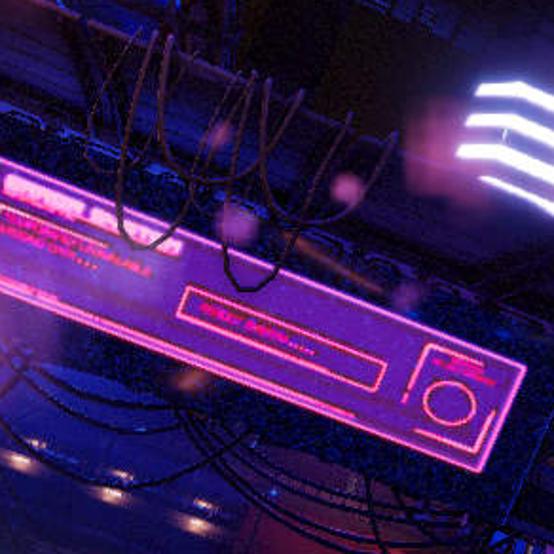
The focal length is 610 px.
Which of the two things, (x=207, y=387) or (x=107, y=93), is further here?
(x=207, y=387)

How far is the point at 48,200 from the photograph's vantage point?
12.4m

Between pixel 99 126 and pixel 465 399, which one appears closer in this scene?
pixel 99 126

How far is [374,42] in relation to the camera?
71.8 m

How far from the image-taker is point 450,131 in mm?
45734

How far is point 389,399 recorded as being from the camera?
43.9 feet

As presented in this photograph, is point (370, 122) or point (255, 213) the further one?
point (370, 122)

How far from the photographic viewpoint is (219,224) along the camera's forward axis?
12.6 meters

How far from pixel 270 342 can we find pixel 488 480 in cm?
573

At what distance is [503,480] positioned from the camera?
45.3ft

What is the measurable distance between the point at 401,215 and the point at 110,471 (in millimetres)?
28492

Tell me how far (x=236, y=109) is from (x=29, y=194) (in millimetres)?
6132

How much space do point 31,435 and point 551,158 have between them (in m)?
36.7

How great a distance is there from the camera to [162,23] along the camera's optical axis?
4933 cm

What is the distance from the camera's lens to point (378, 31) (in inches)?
2838

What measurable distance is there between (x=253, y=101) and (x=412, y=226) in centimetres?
469

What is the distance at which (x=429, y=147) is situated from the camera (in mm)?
49646

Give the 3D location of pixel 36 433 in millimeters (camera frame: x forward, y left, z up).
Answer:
(34672, 12922, -8205)

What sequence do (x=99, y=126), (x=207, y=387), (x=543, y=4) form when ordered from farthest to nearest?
(x=543, y=4)
(x=207, y=387)
(x=99, y=126)

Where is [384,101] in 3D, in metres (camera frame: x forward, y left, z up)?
(71.31, -13.08, 21.55)

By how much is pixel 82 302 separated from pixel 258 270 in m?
3.71

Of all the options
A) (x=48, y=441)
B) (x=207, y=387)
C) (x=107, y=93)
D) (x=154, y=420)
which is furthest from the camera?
(x=154, y=420)

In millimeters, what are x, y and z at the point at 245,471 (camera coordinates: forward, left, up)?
(35670, 1680, -10623)
